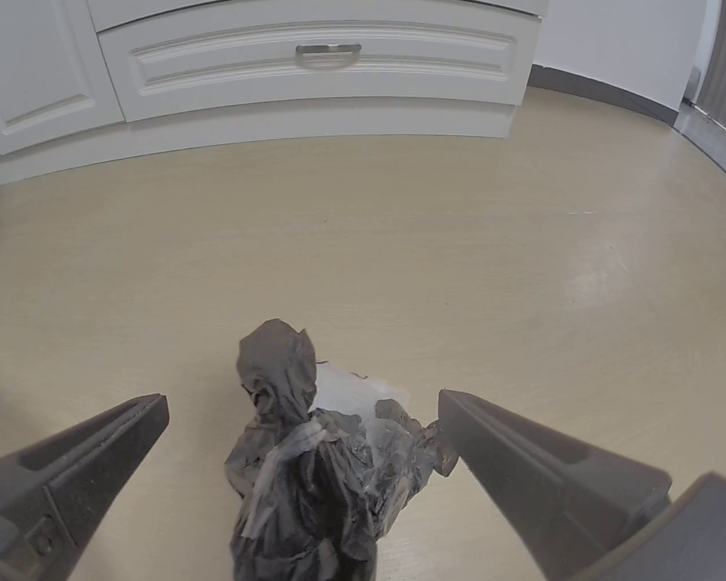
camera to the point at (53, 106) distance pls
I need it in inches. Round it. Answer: Looks like 12 in.
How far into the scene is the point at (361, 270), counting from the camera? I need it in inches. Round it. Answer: It's roughly 13 in from the lens.
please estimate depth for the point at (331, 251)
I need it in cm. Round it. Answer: Looks like 34 cm.
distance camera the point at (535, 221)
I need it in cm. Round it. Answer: Around 42 cm.
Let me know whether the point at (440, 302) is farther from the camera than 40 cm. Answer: No.
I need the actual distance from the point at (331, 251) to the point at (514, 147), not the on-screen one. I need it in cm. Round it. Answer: ~51 cm
